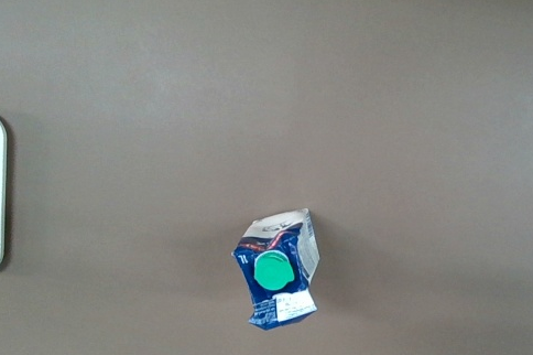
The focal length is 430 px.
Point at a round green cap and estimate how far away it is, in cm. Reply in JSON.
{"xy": [272, 266], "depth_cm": 36.3}
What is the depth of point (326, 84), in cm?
52.9
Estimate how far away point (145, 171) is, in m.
0.554
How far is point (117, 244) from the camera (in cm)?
57.0
